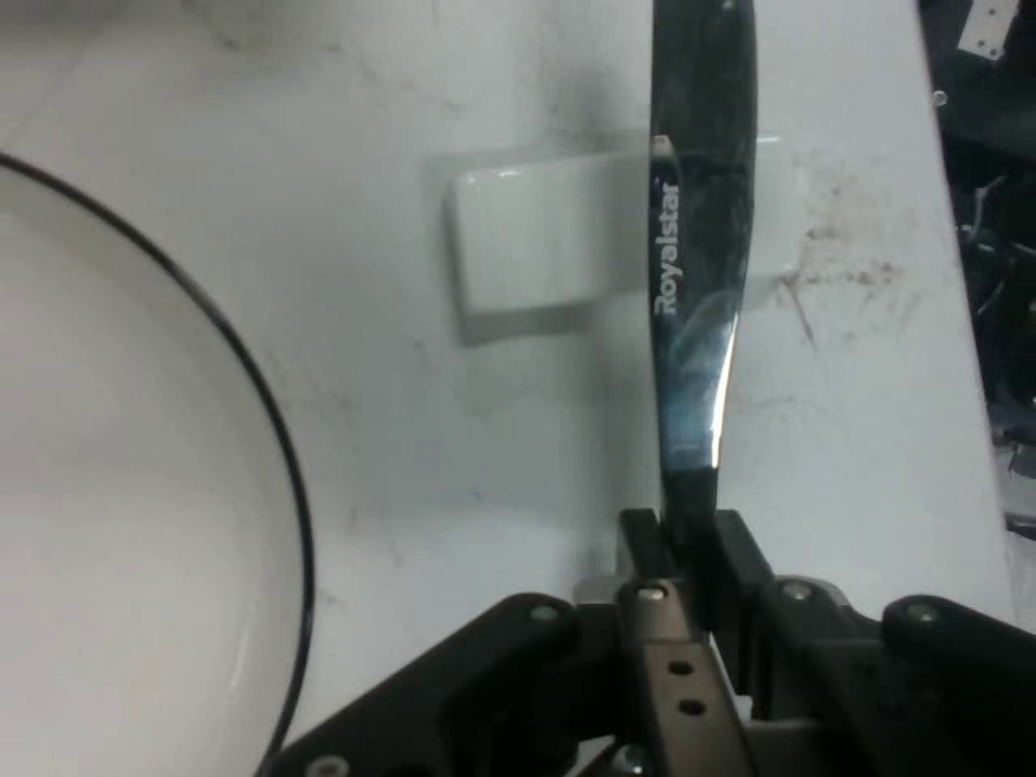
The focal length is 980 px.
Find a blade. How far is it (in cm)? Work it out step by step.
Position in the image: (703, 68)
Endpoints: (649, 269), (745, 271)
Apparent size = sqrt((745 - 649)**2 + (271 - 269)**2) = 96 px
True size ~ 1.7 cm
Depth = focal length * true size / apparent size = 980 * 1.7 / 96 = 17.4 cm
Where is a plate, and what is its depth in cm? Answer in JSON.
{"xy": [156, 546], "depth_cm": 22.2}
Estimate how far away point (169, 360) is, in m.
0.218
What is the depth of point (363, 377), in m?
0.222
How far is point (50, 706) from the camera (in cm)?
22.5
